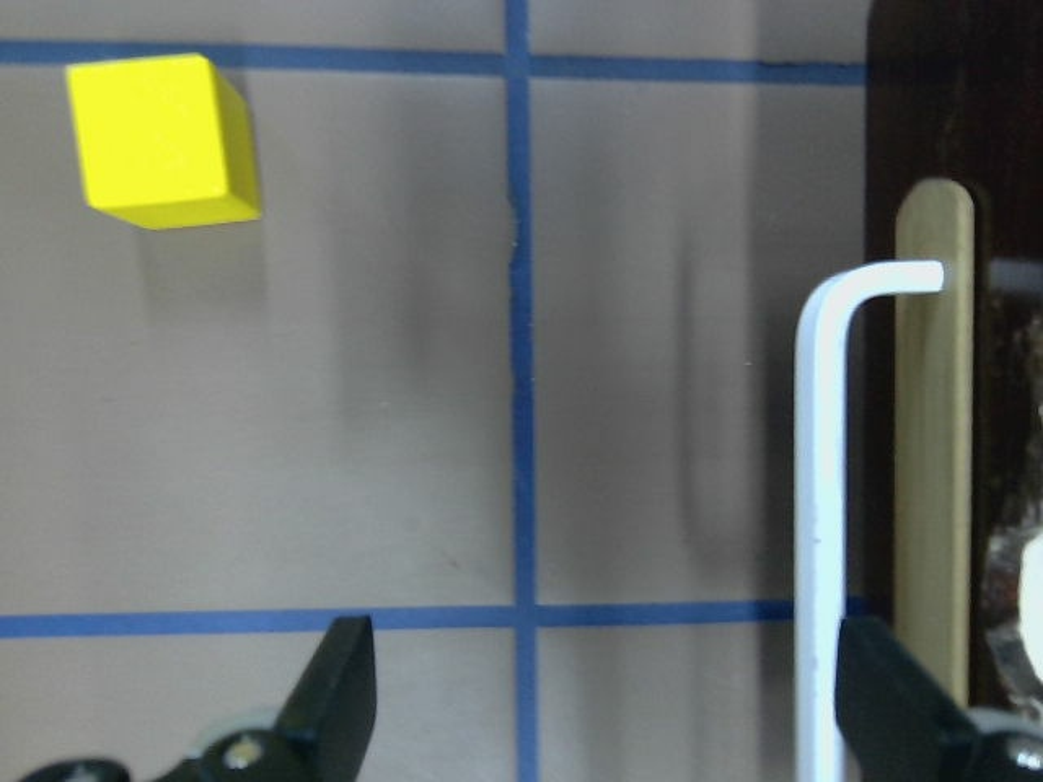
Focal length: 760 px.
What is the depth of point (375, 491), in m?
0.337
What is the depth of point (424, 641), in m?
0.344
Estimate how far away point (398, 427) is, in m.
0.336
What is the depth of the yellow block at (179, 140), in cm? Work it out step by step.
True size ≈ 6.3 cm
Edges: (79, 151), (249, 133)
Apparent size = √((249 - 79)² + (151 - 133)²) = 171 px
Distance from the camera = focal length · true size / apparent size = 760 · 6.3 / 171 = 28.0 cm
